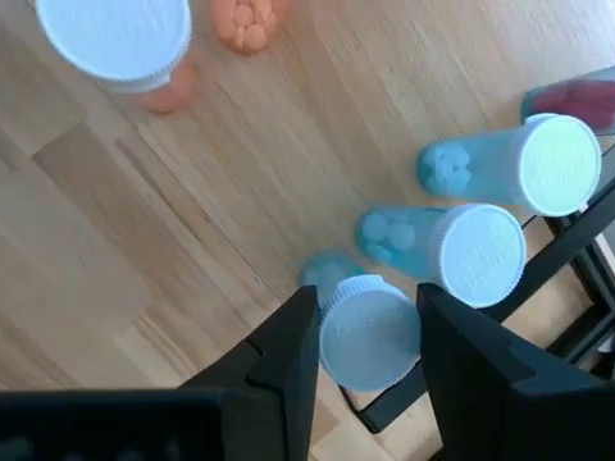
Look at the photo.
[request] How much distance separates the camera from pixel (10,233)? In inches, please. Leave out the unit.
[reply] 11
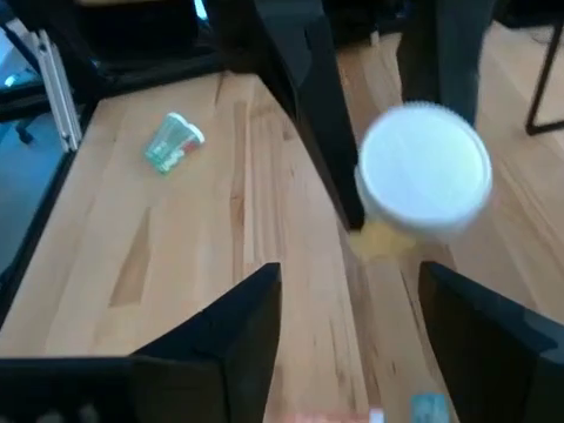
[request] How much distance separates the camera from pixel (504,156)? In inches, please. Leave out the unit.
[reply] 13
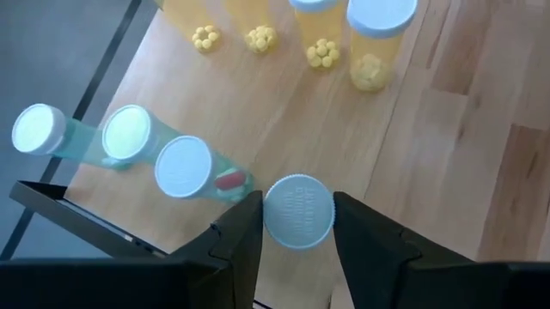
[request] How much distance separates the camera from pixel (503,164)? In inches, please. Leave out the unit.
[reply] 11
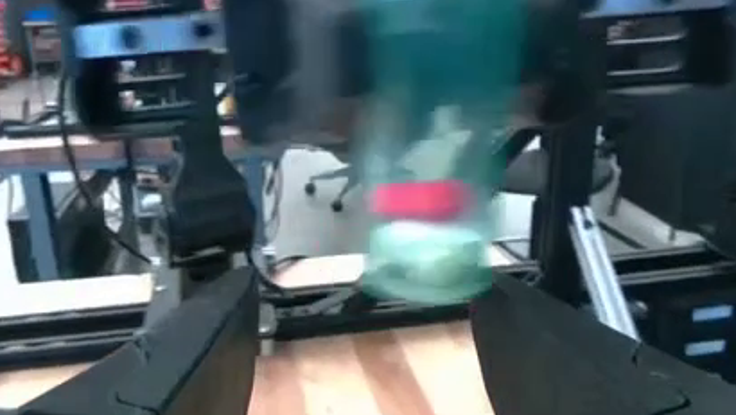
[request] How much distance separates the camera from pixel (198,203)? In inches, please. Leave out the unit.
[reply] 20
